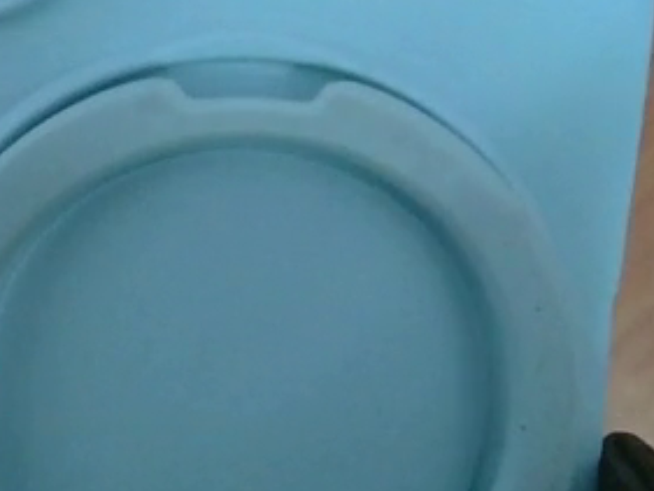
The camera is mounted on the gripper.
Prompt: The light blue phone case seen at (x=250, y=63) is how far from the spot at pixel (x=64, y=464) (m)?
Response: approximately 0.039 m

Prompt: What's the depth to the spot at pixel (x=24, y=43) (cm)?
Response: approximately 7.3 cm

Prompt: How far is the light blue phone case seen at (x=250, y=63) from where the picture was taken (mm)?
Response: approximately 76 mm

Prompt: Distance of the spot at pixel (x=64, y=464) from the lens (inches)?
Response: approximately 3.2 in

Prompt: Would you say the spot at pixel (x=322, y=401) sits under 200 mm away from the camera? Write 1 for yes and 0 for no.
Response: 1

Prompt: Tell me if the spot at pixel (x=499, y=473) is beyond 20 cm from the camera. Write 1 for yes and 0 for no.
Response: 0

